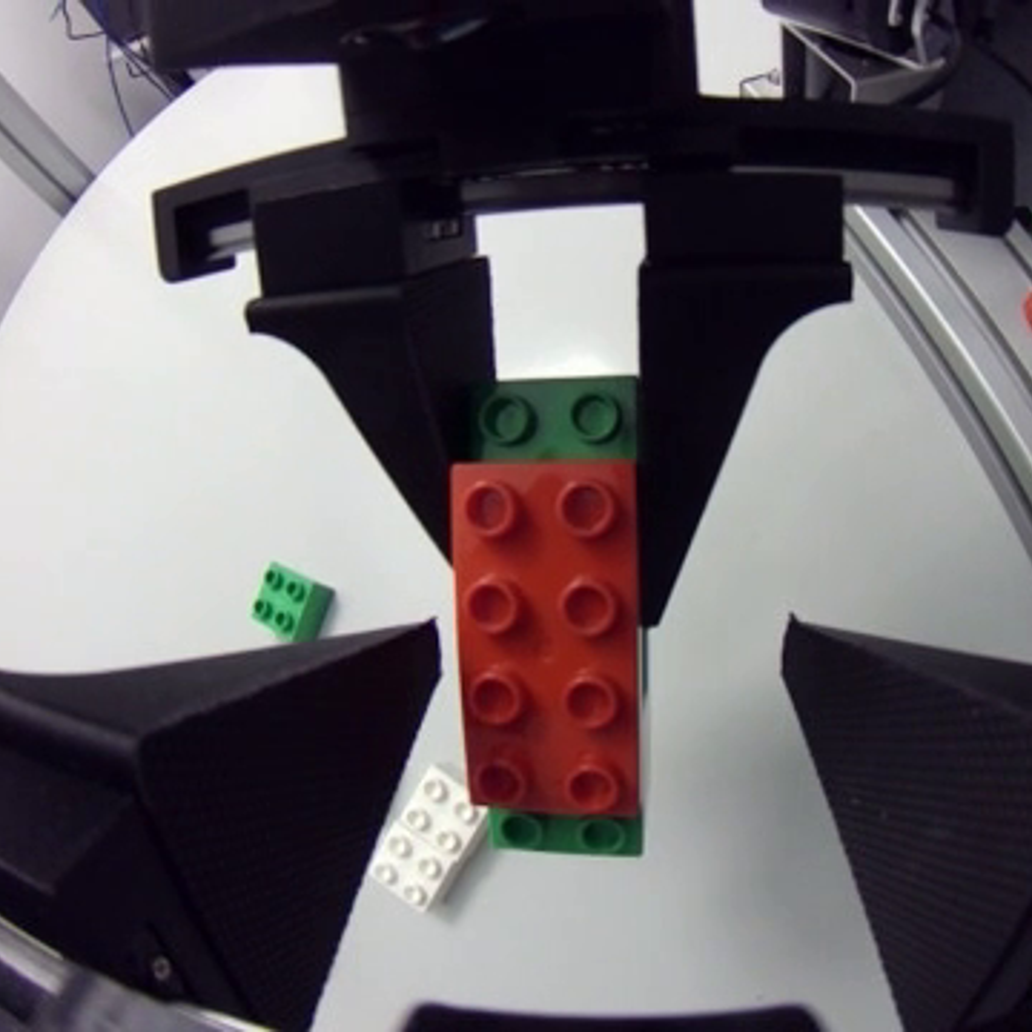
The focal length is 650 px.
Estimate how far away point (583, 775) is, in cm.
10.2
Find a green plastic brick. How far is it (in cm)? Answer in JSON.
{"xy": [560, 422], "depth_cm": 11.4}
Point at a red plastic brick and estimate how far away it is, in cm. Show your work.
Position in the image: (554, 646)
Endpoints: (456, 643), (637, 637)
Apparent size = √((637 - 456)² + (643 - 637)²) = 181 px
Physical size ≈ 3.0 cm
Depth = focal length × physical size / apparent size = 650 × 3.0 / 181 = 10.8 cm
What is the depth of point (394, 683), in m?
0.091
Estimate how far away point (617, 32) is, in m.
0.074
